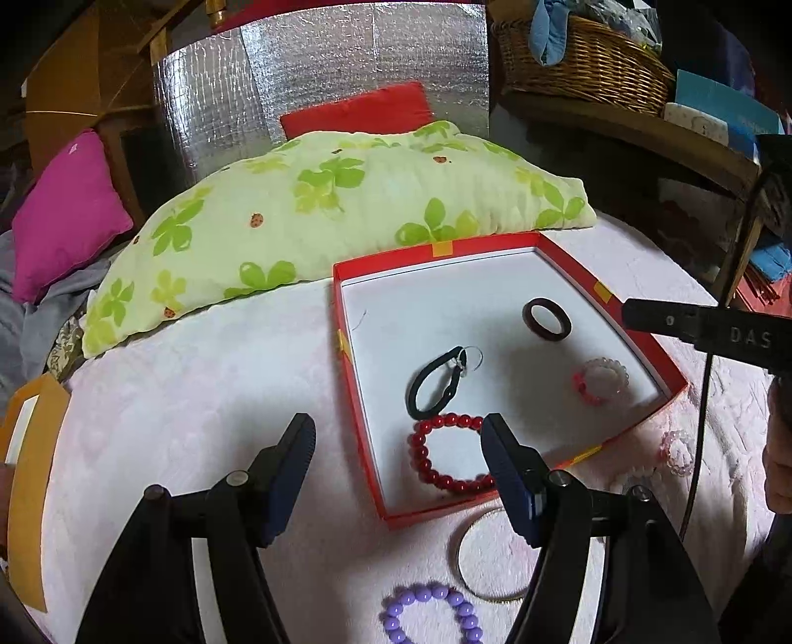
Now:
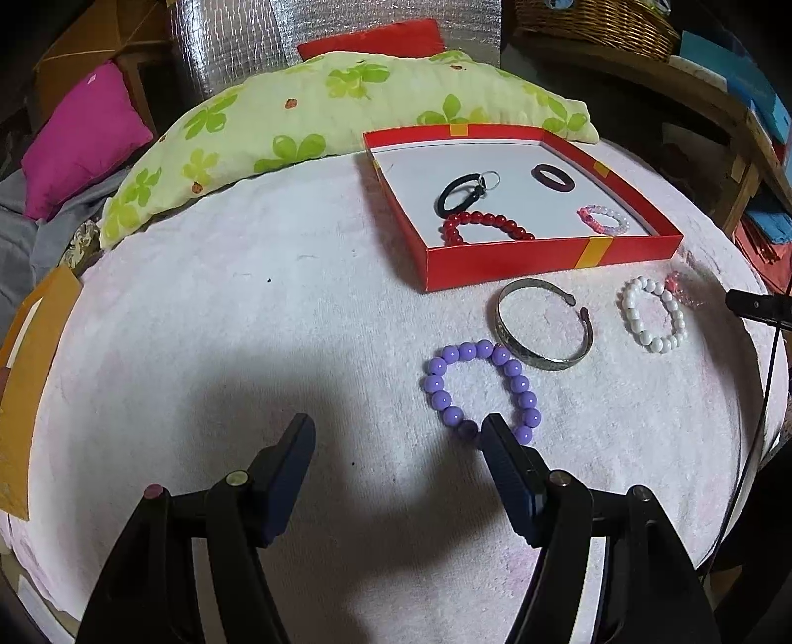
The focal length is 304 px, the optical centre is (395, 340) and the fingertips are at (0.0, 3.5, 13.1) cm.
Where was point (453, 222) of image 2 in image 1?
[423, 434]
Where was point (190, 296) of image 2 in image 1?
[166, 477]
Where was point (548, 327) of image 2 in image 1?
[511, 559]
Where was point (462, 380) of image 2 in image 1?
[418, 614]
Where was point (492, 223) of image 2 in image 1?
[468, 425]
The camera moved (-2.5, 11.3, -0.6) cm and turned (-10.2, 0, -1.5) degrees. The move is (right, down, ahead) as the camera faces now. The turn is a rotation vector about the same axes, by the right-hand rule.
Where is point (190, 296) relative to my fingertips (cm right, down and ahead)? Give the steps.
Same point in image 1: (166, 477)
Lens distortion: too large to triangulate
Estimated depth: about 20.6 cm
Right of the camera: about -16.8 cm
Down from the camera: about -3.5 cm
From the fingertips = (right, down, depth) - fingertips = (-16.8, -3.5, 20.6) - (0.0, 3.5, 13.1) = (-16.8, -7.0, 7.5) cm
Between the fingers? no
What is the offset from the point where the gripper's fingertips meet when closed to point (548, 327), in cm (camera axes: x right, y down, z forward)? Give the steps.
Same point in image 1: (511, 559)
Lens distortion: too large to triangulate
Estimated depth: about 16.2 cm
Right of the camera: about 9.0 cm
Down from the camera: about -0.7 cm
From the fingertips = (right, down, depth) - fingertips = (9.0, -0.7, 16.2) - (0.0, 3.5, 13.1) = (9.0, -4.2, 3.1) cm
Between the fingers? no
